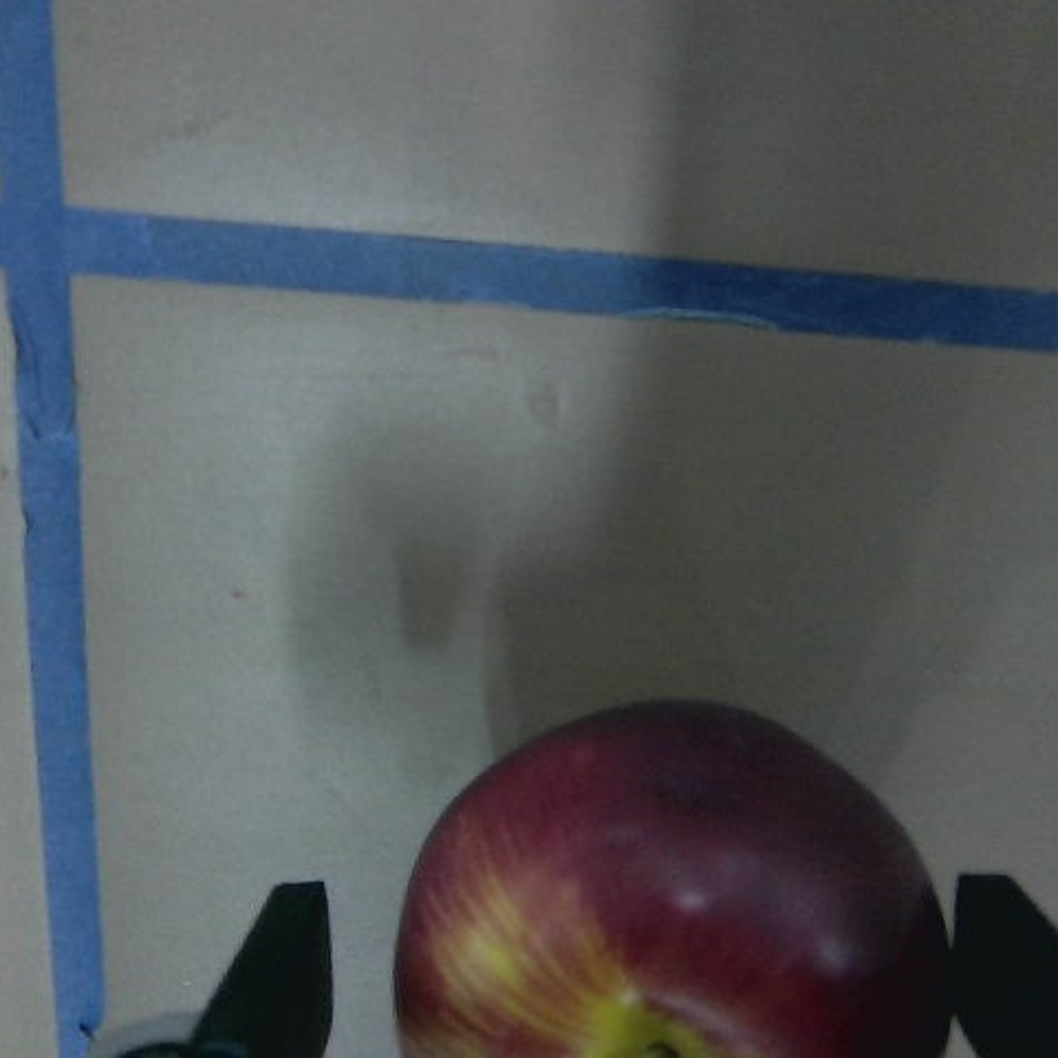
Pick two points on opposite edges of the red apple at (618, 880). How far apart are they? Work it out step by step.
Physical size ≈ 7.4 cm
Edge pixels: (411, 880), (929, 880)
Size in the image = 929 − 411 = 518 px
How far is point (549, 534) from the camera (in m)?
0.178
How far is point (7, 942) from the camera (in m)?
0.199
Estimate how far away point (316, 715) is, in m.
0.187
